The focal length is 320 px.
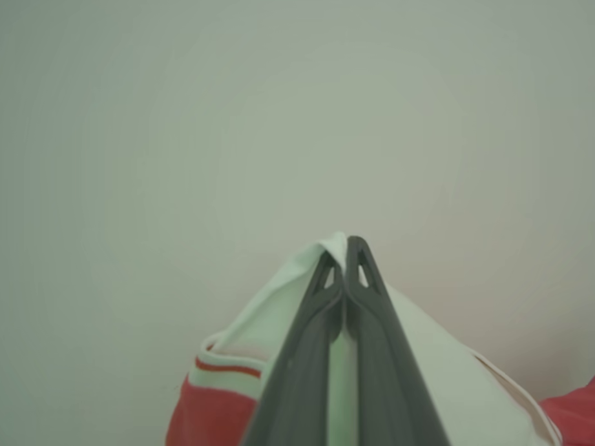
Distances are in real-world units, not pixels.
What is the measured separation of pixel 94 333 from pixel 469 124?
0.35m

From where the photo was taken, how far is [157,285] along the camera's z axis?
206mm

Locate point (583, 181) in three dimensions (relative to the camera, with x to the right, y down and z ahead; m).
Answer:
(0.353, -0.054, 0.336)

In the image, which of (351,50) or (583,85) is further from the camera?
(583,85)

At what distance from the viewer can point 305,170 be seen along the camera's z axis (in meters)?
0.23

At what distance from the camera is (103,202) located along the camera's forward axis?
0.20 m

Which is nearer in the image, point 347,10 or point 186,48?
point 186,48

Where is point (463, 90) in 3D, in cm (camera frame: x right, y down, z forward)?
(15.9, -12.8, 28.3)

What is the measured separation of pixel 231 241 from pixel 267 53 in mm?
132

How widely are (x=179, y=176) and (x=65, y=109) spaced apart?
0.219ft

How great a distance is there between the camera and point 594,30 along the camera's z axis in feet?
0.96

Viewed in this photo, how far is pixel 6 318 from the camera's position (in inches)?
7.42

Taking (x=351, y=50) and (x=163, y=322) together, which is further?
(x=351, y=50)

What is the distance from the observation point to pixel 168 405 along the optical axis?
0.22 metres

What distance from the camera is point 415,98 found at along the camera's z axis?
271 millimetres

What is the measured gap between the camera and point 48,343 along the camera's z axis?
7.66 inches

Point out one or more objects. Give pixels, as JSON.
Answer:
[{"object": "garment", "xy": [494, 392]}]

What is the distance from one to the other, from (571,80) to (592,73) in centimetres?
3.2
